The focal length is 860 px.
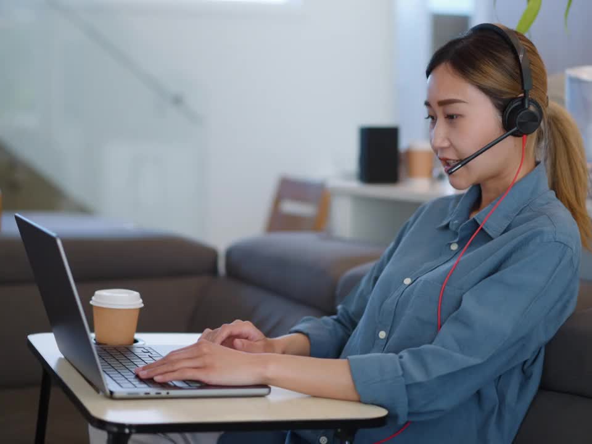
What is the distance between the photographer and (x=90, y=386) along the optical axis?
110cm

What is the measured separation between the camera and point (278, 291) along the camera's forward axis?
2.12m

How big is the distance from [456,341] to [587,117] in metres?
0.73

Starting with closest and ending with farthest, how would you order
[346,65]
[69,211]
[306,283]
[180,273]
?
1. [306,283]
2. [180,273]
3. [69,211]
4. [346,65]

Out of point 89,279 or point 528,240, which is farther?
point 89,279

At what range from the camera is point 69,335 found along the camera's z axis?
1181mm

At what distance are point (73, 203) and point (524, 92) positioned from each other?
3.67 meters

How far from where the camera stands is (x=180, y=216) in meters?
4.76

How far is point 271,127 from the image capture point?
5327 mm

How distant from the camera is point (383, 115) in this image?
5.55 metres

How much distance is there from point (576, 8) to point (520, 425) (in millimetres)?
1109

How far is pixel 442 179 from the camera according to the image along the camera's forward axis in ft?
7.83

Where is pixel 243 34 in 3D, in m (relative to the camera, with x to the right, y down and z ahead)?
(-0.31, -1.13, 5.20)

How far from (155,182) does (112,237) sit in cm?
242

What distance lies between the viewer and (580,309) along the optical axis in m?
1.34

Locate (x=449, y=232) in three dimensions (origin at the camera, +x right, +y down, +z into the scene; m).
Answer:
(0.25, 0.02, 1.42)

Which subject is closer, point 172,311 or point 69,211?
point 172,311

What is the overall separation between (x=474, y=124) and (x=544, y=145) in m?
0.17

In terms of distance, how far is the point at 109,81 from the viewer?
4.62 metres

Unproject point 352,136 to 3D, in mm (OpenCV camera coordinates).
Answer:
(362, -548, 5533)

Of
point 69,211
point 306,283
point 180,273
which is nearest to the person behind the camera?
point 306,283

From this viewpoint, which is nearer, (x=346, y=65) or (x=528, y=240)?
(x=528, y=240)

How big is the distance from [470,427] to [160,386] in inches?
17.7
